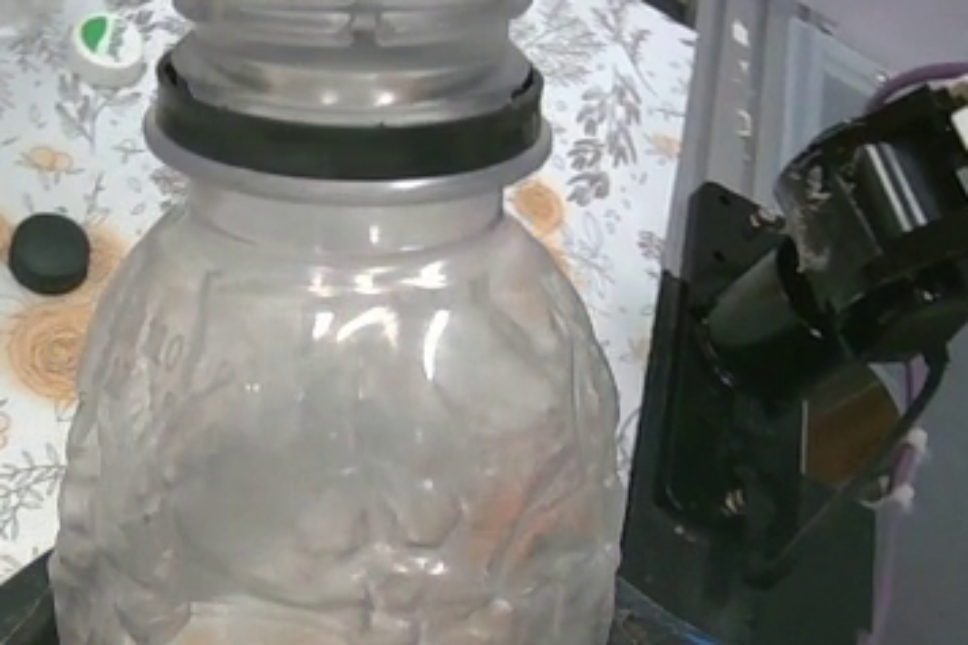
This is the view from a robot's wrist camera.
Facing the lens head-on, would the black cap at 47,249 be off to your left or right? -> right
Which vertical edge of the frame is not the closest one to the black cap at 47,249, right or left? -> right
